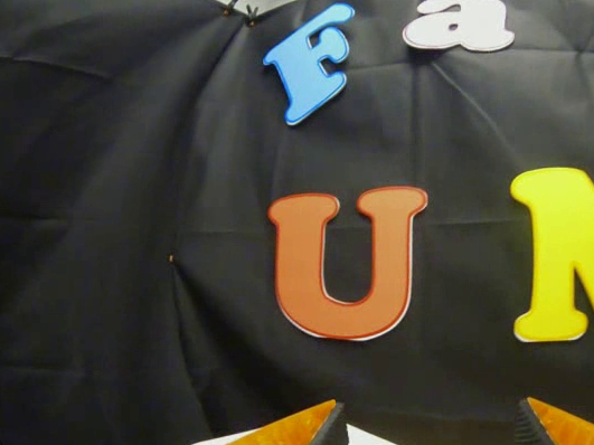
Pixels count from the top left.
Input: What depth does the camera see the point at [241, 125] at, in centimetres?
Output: 83.2 centimetres
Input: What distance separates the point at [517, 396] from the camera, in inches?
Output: 15.6 inches
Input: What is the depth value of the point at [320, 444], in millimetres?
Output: 103 millimetres
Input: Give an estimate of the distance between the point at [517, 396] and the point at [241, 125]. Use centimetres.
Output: 84.0 centimetres
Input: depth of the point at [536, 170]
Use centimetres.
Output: 43.7 centimetres
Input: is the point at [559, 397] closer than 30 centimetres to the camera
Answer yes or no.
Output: no
